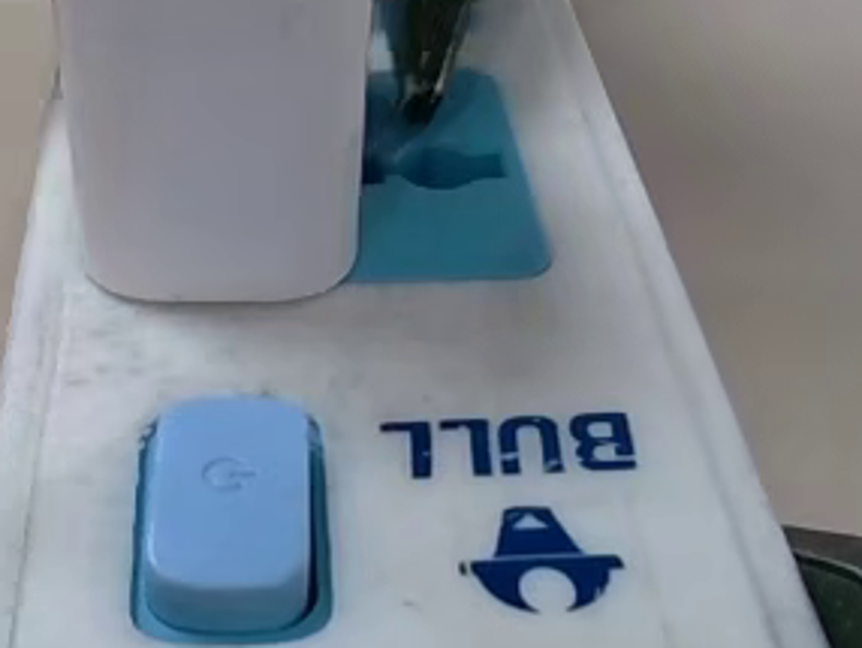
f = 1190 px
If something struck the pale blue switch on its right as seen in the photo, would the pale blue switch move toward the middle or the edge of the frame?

The edge.

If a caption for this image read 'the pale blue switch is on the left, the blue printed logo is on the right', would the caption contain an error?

No.

